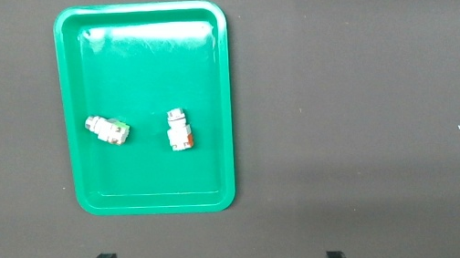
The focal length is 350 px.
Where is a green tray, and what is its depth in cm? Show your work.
Pixel: (138, 61)
Opposite edges: (138, 4), (150, 213)
Size in the image = √((150 - 138)² + (213 - 4)²) = 209 px
Physical size ≈ 33.2 cm
Distance = focal length × physical size / size in the image = 350 × 33.2 / 209 = 55.6 cm
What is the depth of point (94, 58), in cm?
57.0
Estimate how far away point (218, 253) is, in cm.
63.1
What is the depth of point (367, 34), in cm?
55.4
